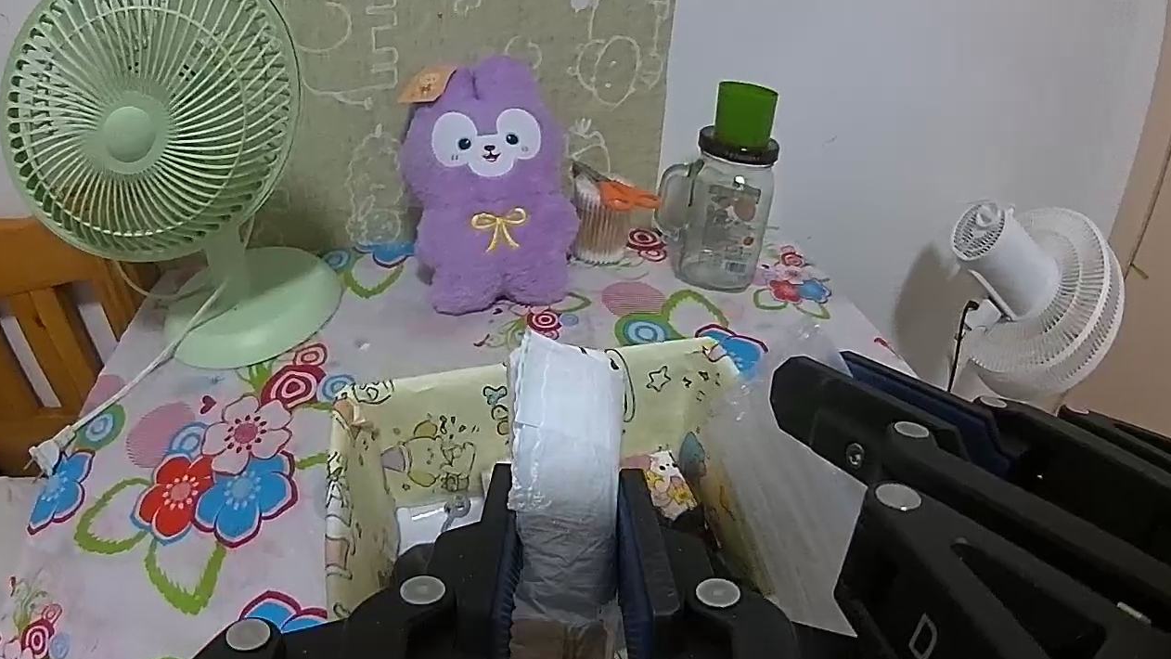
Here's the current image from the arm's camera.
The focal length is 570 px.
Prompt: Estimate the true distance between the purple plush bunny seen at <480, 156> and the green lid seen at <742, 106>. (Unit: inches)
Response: Approximately 8.6 in

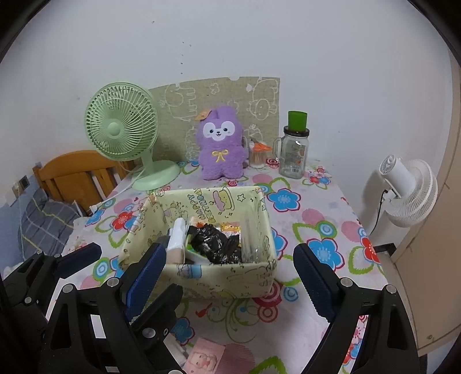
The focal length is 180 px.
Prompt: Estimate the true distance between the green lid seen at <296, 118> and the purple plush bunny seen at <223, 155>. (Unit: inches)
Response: Approximately 8.6 in

